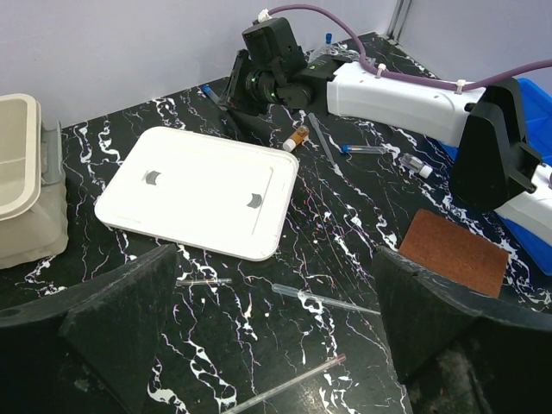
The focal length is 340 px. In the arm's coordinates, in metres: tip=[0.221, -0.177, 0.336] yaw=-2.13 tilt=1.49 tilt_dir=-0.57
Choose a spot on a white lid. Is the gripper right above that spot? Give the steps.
White lid: at (198, 190)
Spot straight below the gripper: (262, 379)
Offset right in the picture ≈ -0.114 m
Offset up in the picture ≈ 0.285 m
Picture right, in the arm's axes = (cos(yaw), sin(yaw)) = (cos(-2.13), sin(-2.13)) = (-0.531, -0.848)
Picture up, in the arm's axes = (-sin(yaw), cos(yaw)) = (0.848, -0.531)
Move = offset right × picture right + offset up × picture up = -0.114 × (-0.531, -0.848) + 0.285 × (0.848, -0.531) = (0.302, -0.055) m
Goal = tip + move = (0.221, -0.177) + (0.302, -0.055) = (0.523, -0.232) m
Length of the move = √(0.302² + (-0.055)²) = 0.307 m
Lined up (within 0.02 m)? 0.307 ≥ 0.02, so no
